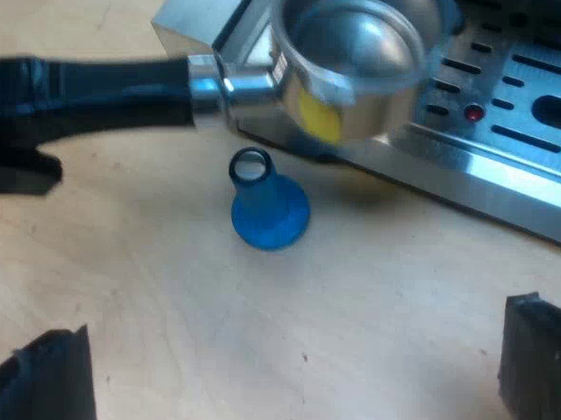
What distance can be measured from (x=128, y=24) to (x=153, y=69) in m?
0.284

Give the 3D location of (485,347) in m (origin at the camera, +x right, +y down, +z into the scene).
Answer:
(0.115, 0.078, 0.325)

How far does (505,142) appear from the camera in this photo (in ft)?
1.029

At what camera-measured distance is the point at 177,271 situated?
1.233 ft

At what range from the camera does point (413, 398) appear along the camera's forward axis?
320 mm

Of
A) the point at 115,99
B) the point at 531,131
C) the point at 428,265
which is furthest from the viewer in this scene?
the point at 428,265

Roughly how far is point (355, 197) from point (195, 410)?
0.164m

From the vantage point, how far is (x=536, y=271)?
0.338 meters

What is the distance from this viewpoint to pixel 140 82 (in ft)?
0.688

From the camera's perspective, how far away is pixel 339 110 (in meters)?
0.196

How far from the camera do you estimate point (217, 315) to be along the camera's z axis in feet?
1.178

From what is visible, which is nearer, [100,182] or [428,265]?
[428,265]

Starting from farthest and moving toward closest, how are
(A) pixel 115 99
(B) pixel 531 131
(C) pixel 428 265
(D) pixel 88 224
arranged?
(D) pixel 88 224 > (C) pixel 428 265 > (B) pixel 531 131 > (A) pixel 115 99

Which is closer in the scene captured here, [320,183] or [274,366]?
[274,366]

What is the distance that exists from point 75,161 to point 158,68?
9.32 inches

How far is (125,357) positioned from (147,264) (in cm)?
6.1

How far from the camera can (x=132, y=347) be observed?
0.360m

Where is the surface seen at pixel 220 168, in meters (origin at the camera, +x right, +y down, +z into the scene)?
(-0.042, -0.029, 0.401)

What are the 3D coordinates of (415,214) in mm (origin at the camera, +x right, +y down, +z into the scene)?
(85, 3, 364)

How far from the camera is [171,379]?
0.348 m

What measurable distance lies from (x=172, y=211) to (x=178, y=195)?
1.2 cm

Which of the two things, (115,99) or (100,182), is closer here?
(115,99)

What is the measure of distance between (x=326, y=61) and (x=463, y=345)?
19.2 cm
